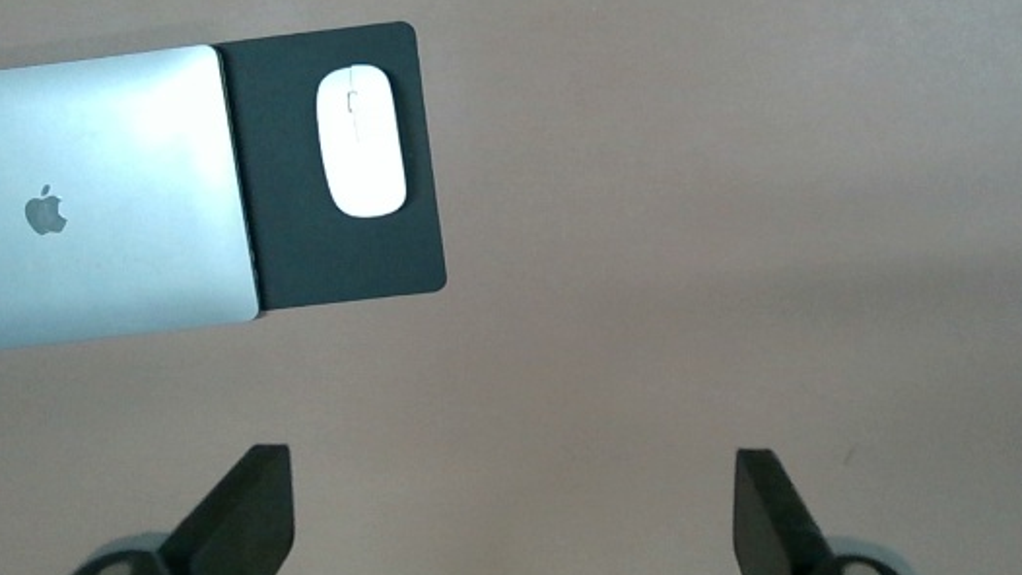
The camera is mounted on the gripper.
Prompt: Say the silver laptop is blown leftward. Does it drift toward the edge or the middle of the image? Return JSON.
Response: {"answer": "the edge"}

Prompt: In pixel coordinates, is x of the silver laptop minus x of the white mouse negative or positive? Return JSON.
Response: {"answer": "negative"}

